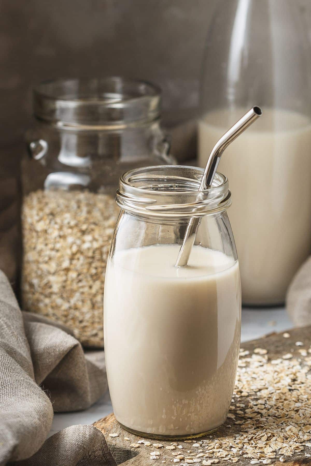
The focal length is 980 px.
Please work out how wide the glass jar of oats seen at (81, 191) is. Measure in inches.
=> 4.0 inches.
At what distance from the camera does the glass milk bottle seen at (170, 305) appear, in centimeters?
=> 51.3 centimeters.
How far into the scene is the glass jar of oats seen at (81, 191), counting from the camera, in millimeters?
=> 662 millimeters.
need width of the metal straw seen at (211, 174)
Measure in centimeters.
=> 0.5 centimeters.
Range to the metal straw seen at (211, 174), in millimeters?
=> 521 millimeters.
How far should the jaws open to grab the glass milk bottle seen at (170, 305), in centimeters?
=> 7.2 centimeters.
